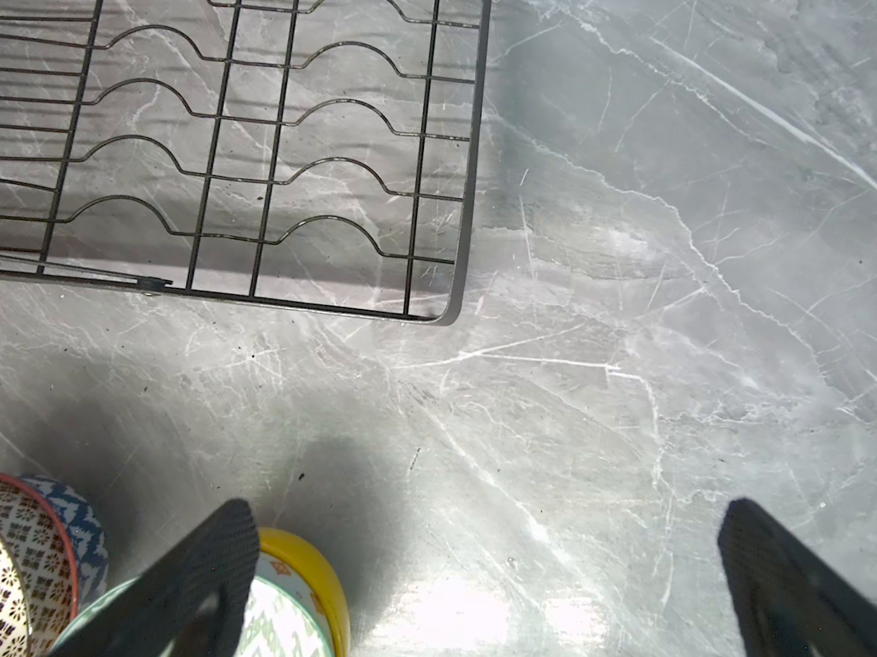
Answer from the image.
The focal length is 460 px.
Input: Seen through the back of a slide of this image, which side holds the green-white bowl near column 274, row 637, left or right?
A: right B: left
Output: A
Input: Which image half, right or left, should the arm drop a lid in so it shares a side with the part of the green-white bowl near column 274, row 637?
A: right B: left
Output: B
